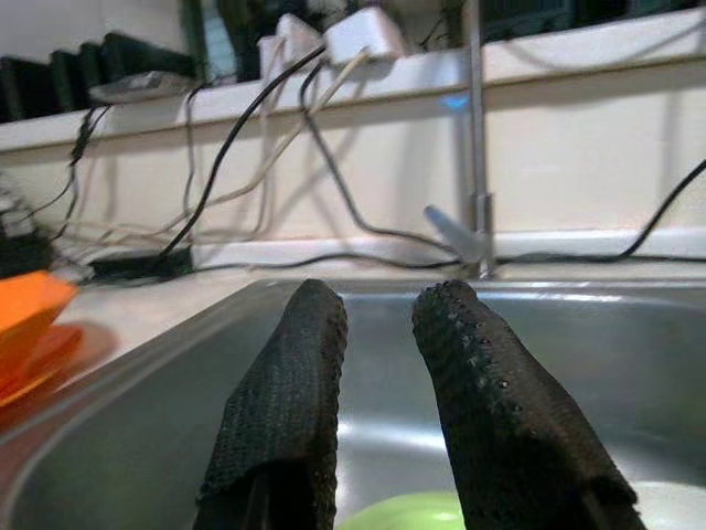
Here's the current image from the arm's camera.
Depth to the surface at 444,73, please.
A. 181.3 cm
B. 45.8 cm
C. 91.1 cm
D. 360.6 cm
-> B.
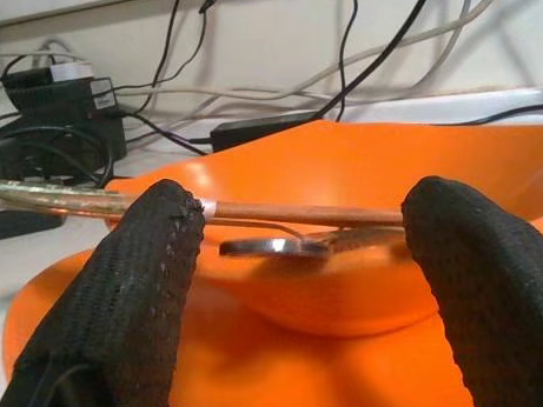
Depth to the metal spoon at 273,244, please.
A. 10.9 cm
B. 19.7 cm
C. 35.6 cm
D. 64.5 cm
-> A.
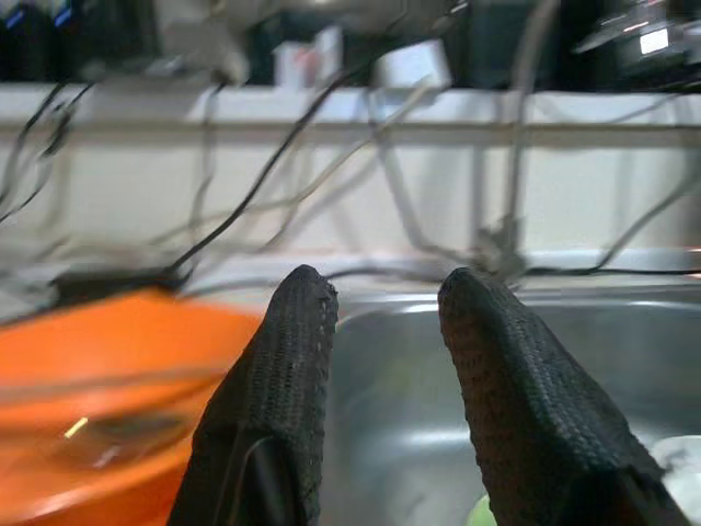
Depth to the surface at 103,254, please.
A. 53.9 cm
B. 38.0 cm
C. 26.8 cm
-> A.
